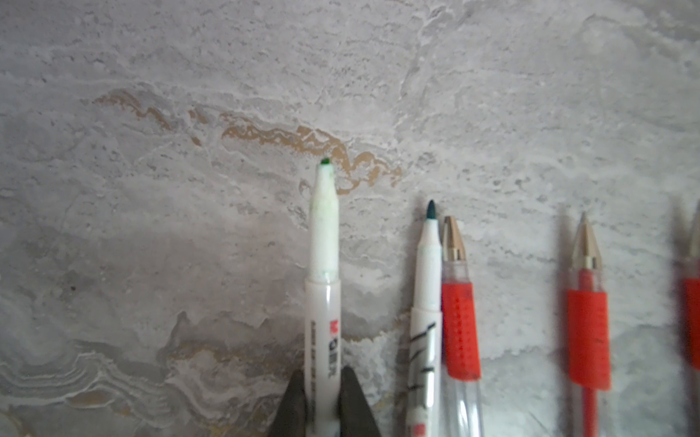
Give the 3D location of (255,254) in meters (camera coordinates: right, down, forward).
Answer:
(-0.036, 0.013, 0.104)

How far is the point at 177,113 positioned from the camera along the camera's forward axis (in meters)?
0.108

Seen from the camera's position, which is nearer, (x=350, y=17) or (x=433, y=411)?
(x=433, y=411)

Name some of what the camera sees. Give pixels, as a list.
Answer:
- uncapped white marker (323, 266)

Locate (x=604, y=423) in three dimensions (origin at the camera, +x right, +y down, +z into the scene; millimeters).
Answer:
(85, 65, 106)

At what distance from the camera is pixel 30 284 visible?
0.096m

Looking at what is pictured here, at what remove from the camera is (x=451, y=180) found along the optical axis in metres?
0.113

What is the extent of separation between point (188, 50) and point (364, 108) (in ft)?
0.247

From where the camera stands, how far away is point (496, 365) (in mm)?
107

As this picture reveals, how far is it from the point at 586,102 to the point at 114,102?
18.6 cm

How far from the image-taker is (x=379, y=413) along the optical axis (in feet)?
0.334

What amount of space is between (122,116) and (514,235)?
0.158 metres

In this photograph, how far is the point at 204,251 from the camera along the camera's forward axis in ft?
0.337

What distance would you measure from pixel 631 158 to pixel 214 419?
0.585 feet

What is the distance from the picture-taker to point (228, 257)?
103mm

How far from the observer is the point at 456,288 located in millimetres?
103
